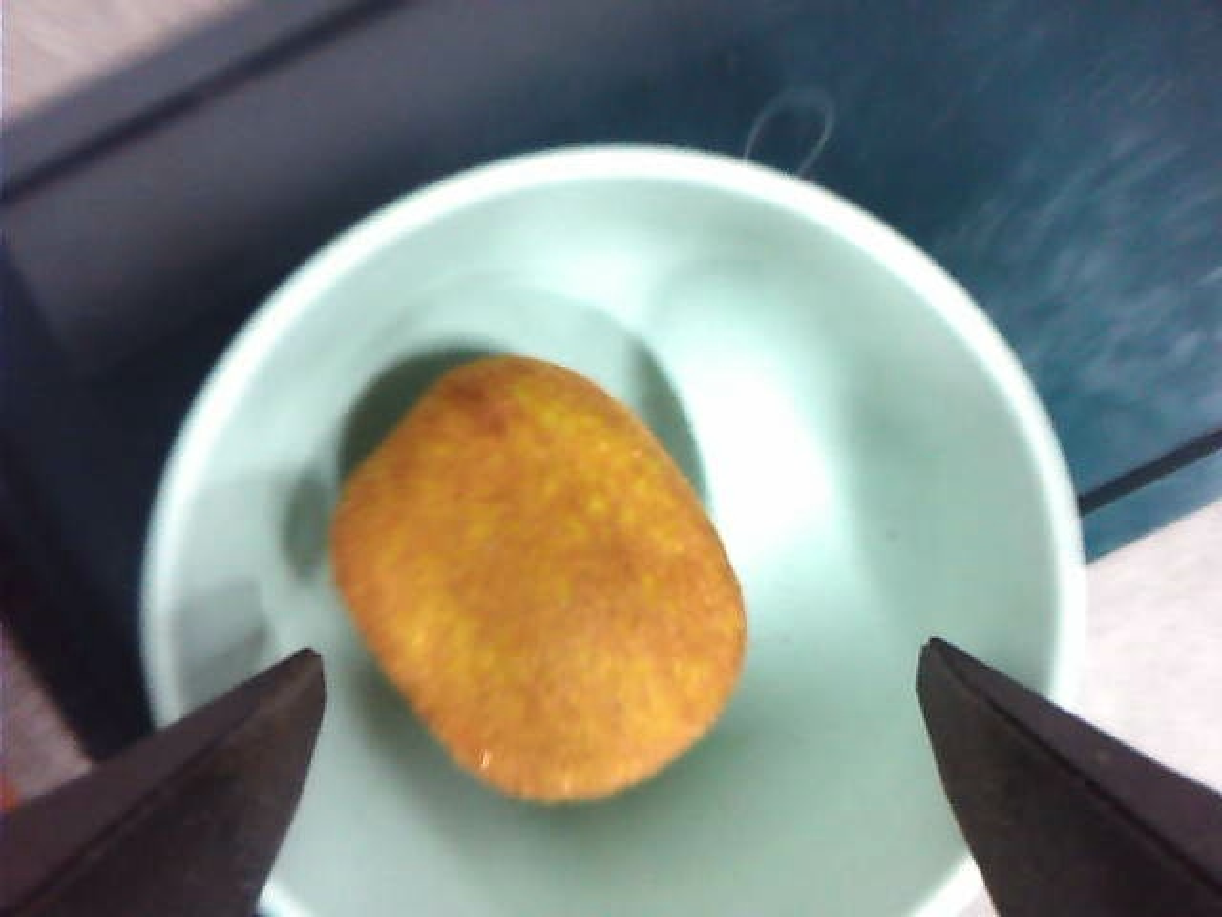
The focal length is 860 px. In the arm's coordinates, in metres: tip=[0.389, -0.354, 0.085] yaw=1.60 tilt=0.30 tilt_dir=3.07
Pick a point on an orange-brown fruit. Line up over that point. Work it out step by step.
Orange-brown fruit: at (537, 574)
Going straight down, the gripper lands at: (631, 658)
Error right in the picture ≈ -0.014 m
Error up in the picture ≈ 0.012 m
Picture right, in the arm's axes = (cos(yaw), sin(yaw)) = (cos(1.60), sin(1.60)) = (-0.029, 1.000)
Picture up, in the arm's axes = (-sin(yaw), cos(yaw)) = (-1.000, -0.029)
Move = error right × picture right + error up × picture up = -0.014 × (-0.029, 1.000) + 0.012 × (-1.000, -0.029) = (-0.012, -0.014) m
Target = tip + move = (0.389, -0.354) + (-0.012, -0.014) = (0.377, -0.368) m
Distance to move = √((-0.012)² + (-0.014)²) = 0.018 m
Lined up before moving (within 0.02 m)? 0.018 < 0.02, so yes
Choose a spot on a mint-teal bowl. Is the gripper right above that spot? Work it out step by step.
Mint-teal bowl: at (898, 476)
Going straight down, the gripper lands at: (631, 658)
Error right in the picture ≈ 0.051 m
Error up in the picture ≈ 0.024 m
Picture right, in the arm's axes = (cos(yaw), sin(yaw)) = (cos(1.60), sin(1.60)) = (-0.029, 1.000)
Picture up, in the arm's axes = (-sin(yaw), cos(yaw)) = (-1.000, -0.029)
Move = error right × picture right + error up × picture up = 0.051 × (-0.029, 1.000) + 0.024 × (-1.000, -0.029) = (-0.025, 0.050) m
Target = tip + move = (0.389, -0.354) + (-0.025, 0.050) = (0.364, -0.304) m
Distance to move = √((-0.025)² + 0.050²) = 0.056 m
Lined up (within 0.02 m)? 0.056 ≥ 0.02, so no
